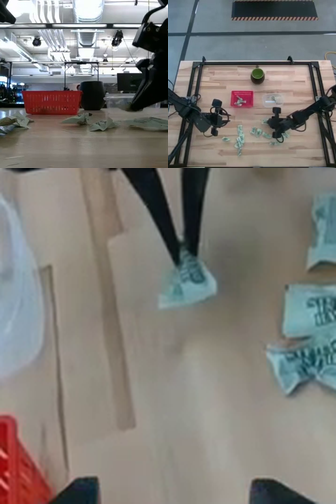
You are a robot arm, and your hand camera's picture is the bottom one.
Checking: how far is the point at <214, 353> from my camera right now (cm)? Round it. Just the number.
34
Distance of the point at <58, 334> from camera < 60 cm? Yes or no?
yes
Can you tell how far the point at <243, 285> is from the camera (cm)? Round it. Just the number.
37
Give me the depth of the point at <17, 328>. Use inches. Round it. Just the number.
16
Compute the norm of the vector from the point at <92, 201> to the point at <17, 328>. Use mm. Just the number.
117
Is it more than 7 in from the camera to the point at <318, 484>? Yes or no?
yes
